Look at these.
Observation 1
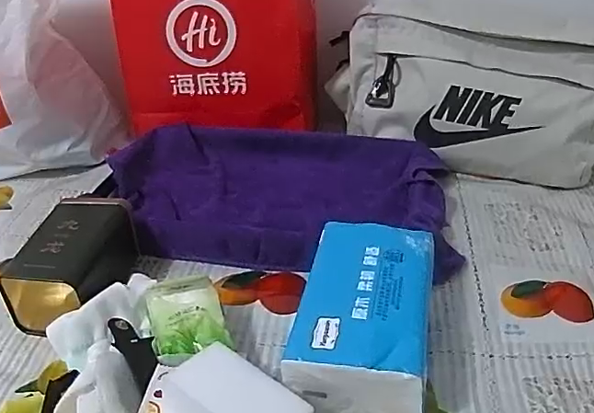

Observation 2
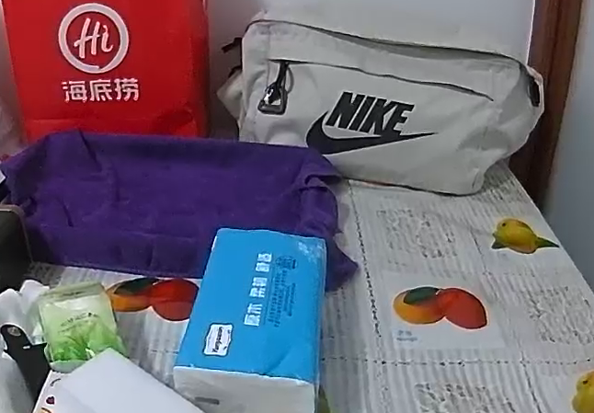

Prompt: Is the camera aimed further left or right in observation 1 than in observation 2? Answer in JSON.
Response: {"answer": "left"}

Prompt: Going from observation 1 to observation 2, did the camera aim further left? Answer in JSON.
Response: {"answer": "no"}

